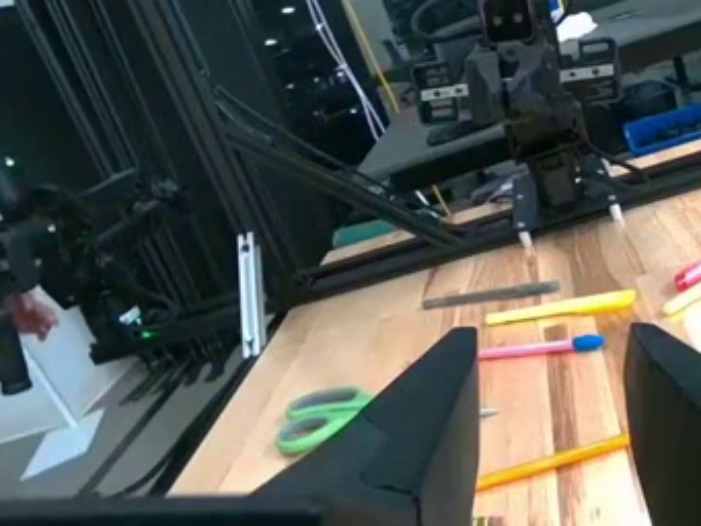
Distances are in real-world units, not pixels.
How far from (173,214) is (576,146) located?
0.669 meters

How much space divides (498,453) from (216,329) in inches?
20.90

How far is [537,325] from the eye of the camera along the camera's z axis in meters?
0.558

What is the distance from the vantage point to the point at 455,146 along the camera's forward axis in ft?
3.548

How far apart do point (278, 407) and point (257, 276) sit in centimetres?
22.4

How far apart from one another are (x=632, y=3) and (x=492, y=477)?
1.279m

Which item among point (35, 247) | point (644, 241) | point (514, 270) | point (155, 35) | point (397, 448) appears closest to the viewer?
point (397, 448)

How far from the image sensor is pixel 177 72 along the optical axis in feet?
2.493

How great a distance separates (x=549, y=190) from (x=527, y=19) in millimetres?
227

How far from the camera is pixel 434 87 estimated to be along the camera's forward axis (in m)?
0.594

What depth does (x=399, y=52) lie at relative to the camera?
3.539 metres

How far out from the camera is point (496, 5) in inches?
21.84

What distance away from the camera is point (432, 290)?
72.3 cm

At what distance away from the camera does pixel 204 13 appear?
281.9 cm

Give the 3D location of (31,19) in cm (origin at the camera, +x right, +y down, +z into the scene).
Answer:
(-114.3, -89.6, 265.8)

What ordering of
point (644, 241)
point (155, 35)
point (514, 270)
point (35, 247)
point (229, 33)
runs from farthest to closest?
point (229, 33), point (35, 247), point (155, 35), point (514, 270), point (644, 241)

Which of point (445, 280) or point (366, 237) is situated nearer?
point (445, 280)

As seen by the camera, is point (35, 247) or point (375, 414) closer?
point (375, 414)

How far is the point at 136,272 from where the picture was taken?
3.175 feet

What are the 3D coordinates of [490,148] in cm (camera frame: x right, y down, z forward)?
(23.0, -18.8, 106.7)

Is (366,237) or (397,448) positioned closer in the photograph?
(397,448)

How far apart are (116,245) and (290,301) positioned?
0.252 metres

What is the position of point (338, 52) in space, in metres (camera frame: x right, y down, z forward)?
(-0.053, -1.065, 3.390)
